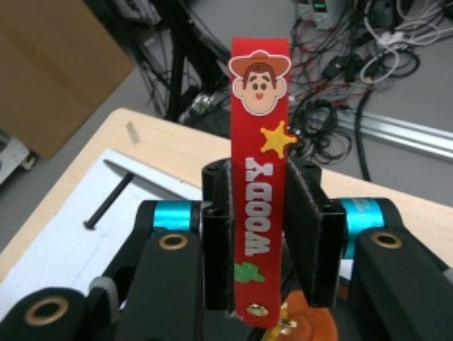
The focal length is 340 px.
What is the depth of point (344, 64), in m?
1.259
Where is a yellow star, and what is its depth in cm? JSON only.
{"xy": [277, 139], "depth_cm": 9.5}
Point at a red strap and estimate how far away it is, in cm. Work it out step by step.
Pixel: (258, 247)
Edges: (259, 39), (267, 328)
Apparent span = √((267 − 259)² + (328 − 39)²) = 289 px
Actual span ≈ 9.3 cm
Depth = focal length × actual span ÷ apparent span = 340 × 9.3 ÷ 289 = 10.9 cm
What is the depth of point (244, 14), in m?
1.785
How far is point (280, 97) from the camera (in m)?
0.092
